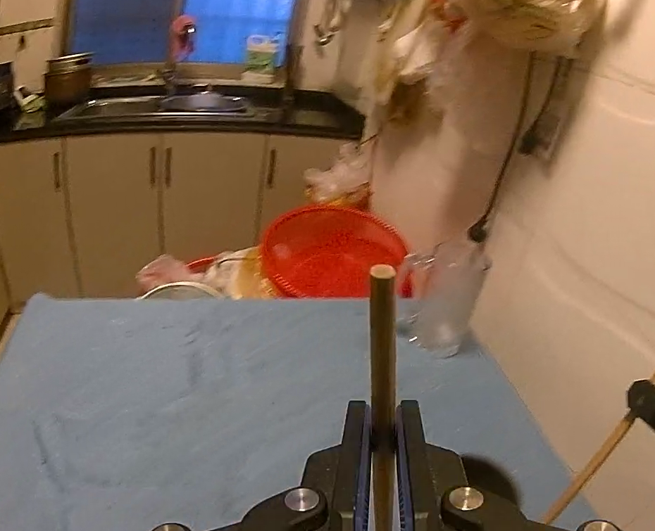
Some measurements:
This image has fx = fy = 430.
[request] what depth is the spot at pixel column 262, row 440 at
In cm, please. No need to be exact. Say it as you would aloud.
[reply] Forty-four centimetres.
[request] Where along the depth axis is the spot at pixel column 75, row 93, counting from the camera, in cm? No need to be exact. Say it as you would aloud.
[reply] One hundred forty-nine centimetres.
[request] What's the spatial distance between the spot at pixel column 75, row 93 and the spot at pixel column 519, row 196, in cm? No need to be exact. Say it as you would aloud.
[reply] One hundred seventy-two centimetres.
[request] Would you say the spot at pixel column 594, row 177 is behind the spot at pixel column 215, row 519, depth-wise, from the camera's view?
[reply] Yes.
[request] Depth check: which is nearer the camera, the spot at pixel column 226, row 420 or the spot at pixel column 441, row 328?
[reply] The spot at pixel column 226, row 420.
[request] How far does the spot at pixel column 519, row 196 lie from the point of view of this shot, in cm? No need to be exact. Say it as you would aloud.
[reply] Seventy-one centimetres.
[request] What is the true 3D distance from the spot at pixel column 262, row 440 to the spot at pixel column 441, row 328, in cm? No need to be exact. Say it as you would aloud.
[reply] Twenty-nine centimetres.
